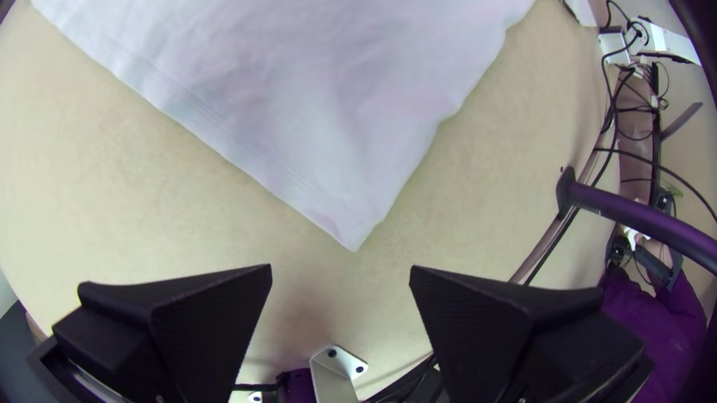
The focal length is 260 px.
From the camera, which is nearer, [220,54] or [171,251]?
[220,54]

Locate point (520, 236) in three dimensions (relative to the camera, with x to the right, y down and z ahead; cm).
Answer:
(18.0, 3.3, 21.4)

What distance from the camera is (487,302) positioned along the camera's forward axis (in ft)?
0.187

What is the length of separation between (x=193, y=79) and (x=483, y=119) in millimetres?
201

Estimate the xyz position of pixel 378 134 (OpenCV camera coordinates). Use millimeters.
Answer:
(22, -43, 154)

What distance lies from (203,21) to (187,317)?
0.511 ft

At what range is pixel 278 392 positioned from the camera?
16.8cm

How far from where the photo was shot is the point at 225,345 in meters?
0.068

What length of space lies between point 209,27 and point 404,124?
137mm

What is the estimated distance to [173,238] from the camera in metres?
0.139

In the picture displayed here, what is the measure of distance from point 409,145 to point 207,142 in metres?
0.124

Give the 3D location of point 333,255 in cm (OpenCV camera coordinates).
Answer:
(-0.6, 3.4, 16.8)

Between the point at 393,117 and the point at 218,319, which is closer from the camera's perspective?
the point at 218,319

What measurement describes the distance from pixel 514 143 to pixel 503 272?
128 millimetres

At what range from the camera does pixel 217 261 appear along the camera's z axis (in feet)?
0.493

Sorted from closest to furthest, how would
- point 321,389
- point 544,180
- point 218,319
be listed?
point 218,319, point 321,389, point 544,180

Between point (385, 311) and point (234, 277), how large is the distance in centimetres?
15.0

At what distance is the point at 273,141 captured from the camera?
0.140 metres

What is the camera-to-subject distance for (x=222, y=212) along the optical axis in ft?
0.471

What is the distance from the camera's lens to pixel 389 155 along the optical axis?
0.522ft

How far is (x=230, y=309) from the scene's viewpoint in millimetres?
73

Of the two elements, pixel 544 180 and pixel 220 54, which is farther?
pixel 544 180

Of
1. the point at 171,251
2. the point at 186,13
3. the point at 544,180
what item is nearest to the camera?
the point at 186,13
